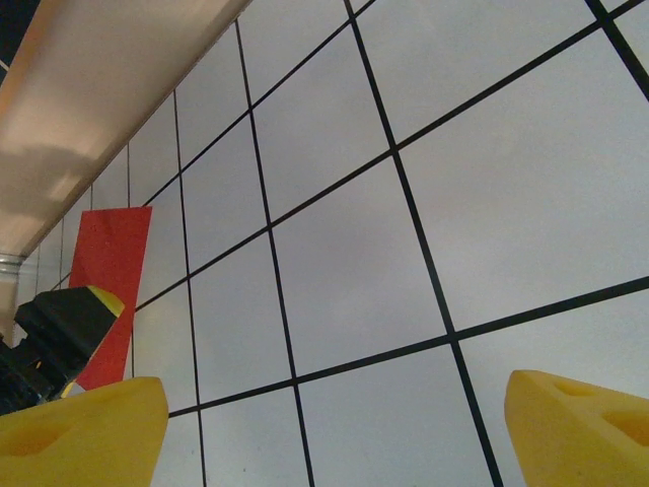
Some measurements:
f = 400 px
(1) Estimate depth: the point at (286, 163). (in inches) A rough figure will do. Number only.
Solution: 11
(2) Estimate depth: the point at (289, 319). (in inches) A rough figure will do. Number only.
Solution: 10
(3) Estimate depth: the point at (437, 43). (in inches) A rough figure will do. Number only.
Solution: 8
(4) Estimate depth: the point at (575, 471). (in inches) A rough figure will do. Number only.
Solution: 3
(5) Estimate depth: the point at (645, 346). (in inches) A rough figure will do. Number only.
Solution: 5
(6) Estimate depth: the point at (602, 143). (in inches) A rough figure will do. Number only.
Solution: 6
